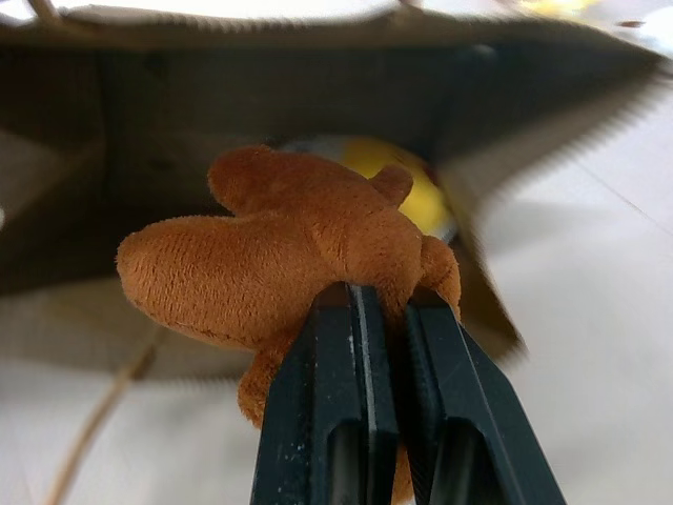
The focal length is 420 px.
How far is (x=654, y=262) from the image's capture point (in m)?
0.24

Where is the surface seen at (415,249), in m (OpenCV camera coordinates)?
(0.019, -0.001, 0.093)

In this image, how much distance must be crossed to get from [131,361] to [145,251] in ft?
0.36

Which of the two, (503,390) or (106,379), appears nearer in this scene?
(503,390)

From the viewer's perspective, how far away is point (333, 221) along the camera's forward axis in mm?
101

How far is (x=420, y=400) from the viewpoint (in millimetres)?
63

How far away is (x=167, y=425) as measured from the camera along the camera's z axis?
6.96 inches

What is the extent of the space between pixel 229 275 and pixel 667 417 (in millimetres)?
213

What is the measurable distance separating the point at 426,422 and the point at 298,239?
5.3 cm

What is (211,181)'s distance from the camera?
0.14m

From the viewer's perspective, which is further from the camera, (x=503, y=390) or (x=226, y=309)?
(x=226, y=309)

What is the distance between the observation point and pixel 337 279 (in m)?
0.09

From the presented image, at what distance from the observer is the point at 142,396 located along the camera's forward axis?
18.3 cm

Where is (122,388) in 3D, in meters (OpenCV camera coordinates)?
(-0.093, 0.061, 0.184)

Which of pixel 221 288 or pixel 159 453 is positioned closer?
pixel 221 288

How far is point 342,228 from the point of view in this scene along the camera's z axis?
9.8 cm

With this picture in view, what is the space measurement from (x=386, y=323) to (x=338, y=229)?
2.7 centimetres
